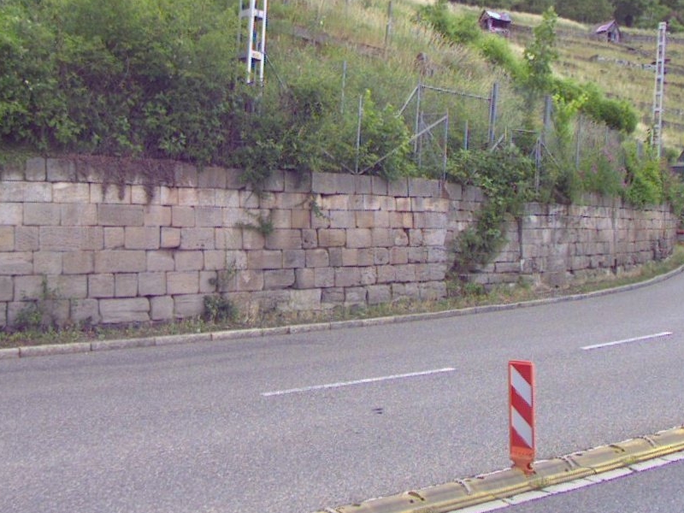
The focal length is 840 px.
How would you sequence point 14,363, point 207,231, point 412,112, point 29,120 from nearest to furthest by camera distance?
point 14,363 < point 29,120 < point 207,231 < point 412,112

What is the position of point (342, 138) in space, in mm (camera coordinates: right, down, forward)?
(-24, -1879, 14156)

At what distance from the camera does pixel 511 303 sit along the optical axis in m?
16.8

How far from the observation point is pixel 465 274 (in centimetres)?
1711

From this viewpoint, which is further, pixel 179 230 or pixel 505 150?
pixel 505 150

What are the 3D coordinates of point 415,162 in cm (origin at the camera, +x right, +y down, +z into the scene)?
(135, -175, 1674)

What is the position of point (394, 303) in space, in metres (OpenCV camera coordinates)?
(0.84, 0.77, 14.80)

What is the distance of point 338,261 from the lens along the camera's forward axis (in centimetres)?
1420

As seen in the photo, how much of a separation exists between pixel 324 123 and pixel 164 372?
19.3 ft

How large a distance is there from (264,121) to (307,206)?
1.61 metres

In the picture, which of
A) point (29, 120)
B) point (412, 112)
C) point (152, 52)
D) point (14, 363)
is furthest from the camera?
point (412, 112)

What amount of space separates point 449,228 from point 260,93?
6.17 meters

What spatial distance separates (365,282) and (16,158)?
668cm

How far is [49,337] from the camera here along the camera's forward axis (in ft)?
32.3

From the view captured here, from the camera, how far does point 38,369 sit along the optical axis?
828 cm

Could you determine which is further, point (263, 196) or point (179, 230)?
point (263, 196)

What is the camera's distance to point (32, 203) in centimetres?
1009

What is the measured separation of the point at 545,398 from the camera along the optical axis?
809 cm

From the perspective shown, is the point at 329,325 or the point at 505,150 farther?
the point at 505,150

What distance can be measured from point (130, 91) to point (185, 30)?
1.15 m

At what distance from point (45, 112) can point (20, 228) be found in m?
1.47

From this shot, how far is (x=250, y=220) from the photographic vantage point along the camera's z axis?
41.5 ft

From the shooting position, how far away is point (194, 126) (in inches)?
466
